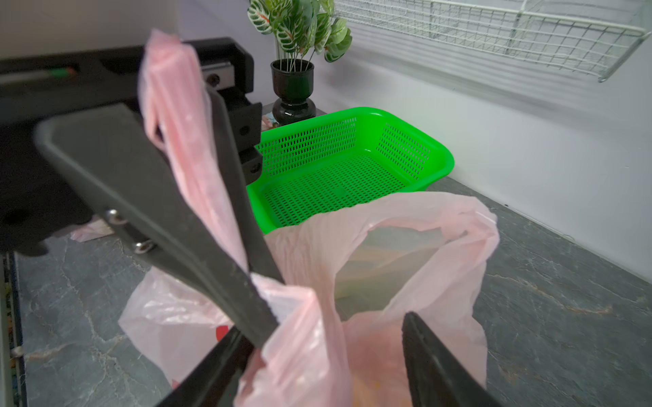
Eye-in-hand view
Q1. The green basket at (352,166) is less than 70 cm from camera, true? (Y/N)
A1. Y

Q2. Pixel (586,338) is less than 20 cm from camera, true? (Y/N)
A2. N

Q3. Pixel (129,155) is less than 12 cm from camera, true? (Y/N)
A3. Y

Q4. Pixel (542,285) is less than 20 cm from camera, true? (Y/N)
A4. N

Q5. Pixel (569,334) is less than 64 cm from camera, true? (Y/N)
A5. Y

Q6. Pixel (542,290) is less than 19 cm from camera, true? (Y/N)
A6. N

